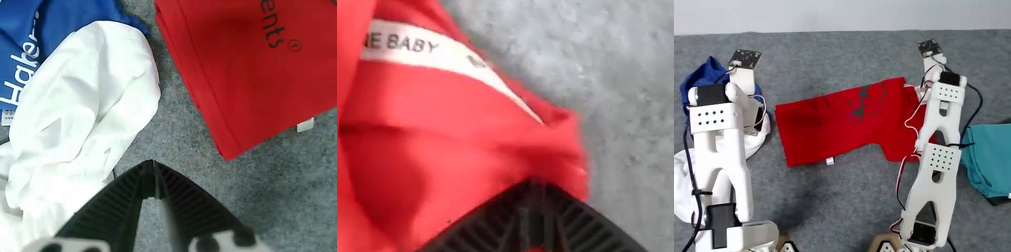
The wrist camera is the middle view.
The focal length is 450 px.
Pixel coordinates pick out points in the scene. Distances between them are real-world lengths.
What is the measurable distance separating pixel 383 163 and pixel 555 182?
4.6 centimetres

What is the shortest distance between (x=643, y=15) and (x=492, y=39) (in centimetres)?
4.3

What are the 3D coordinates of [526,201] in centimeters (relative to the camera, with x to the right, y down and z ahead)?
(0.6, 2.0, 12.0)

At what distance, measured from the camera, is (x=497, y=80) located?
0.12m

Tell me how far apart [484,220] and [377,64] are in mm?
47

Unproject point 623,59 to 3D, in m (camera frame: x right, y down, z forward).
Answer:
(0.034, -0.019, 0.125)

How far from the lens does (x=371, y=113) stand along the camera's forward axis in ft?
0.39

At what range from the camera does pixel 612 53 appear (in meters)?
0.12

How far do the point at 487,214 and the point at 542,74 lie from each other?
4.1cm

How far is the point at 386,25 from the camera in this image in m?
0.11

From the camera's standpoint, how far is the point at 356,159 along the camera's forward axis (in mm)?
122

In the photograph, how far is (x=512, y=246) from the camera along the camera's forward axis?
113 millimetres

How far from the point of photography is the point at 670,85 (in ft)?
0.41

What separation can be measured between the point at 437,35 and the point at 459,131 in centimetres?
2.5

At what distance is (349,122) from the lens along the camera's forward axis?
12.0cm

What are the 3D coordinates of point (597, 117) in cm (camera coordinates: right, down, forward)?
(2.6, -0.2, 12.7)

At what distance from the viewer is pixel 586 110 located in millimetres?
127

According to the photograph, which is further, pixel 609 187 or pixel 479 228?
pixel 609 187

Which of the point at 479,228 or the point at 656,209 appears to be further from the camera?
the point at 656,209
